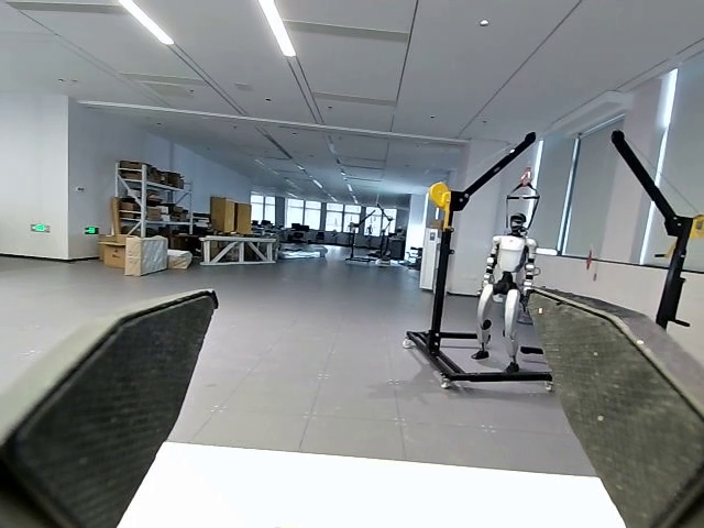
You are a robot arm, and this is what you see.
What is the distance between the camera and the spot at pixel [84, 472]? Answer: Approximately 5.1 centimetres.
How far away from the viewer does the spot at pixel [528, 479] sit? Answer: Roughly 41.0 centimetres from the viewpoint.
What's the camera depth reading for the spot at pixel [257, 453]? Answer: That's 41.2 centimetres.
